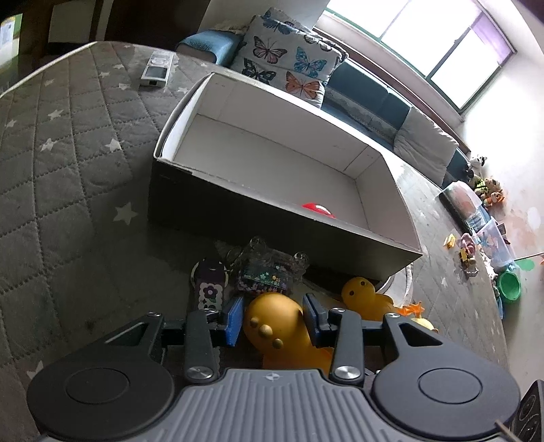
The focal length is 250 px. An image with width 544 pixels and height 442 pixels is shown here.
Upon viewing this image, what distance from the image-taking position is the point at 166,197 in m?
0.176

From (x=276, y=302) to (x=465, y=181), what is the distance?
2.664 meters

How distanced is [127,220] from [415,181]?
0.646 meters

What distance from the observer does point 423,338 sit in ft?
0.238

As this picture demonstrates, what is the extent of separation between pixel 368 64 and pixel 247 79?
1.894m

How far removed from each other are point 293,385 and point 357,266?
220 mm

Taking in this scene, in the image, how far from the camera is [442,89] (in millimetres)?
2075

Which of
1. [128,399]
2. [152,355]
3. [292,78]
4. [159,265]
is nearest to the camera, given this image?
[128,399]

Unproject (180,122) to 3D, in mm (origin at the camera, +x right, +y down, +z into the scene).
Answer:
(-82, -102, 195)

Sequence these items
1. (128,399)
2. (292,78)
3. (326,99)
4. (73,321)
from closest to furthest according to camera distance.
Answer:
(128,399) → (73,321) → (292,78) → (326,99)

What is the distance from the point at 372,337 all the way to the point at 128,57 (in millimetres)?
584

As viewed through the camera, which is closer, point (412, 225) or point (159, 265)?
point (159, 265)

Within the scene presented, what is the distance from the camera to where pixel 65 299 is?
0.135 meters

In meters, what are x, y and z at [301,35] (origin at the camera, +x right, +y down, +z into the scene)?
(0.170, -1.243, 1.168)

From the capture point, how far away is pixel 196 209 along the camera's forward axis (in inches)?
7.40

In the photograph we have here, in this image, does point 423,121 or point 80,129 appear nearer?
point 80,129

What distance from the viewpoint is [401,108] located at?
5.392ft

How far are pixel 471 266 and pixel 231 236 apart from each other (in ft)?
1.776

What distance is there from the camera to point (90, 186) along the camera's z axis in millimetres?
191

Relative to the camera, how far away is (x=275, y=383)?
58 mm

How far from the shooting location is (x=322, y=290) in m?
0.250

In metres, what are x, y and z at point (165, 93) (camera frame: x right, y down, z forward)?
(-0.168, -0.227, 0.320)

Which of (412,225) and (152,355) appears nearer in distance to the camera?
(152,355)
